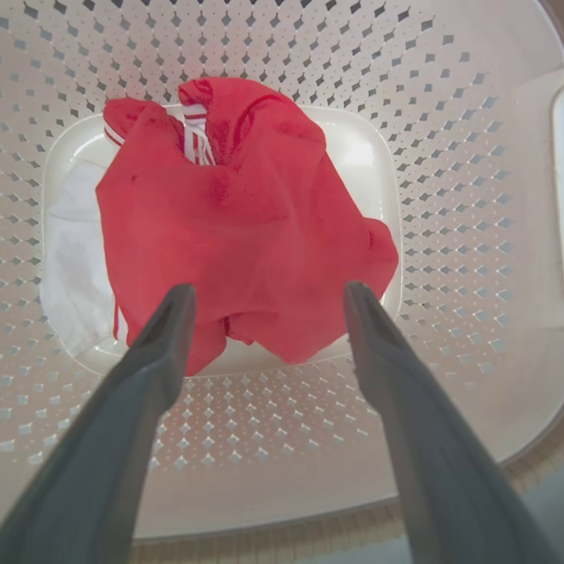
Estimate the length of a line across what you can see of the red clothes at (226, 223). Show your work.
Actual span ≈ 14.9 cm
Endpoints: (103, 241), (356, 205)
Span in the image = √((356 - 103)² + (241 - 205)²) = 256 px
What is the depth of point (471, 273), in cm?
23.3
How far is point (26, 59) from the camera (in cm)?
19.6
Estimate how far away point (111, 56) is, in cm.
21.7
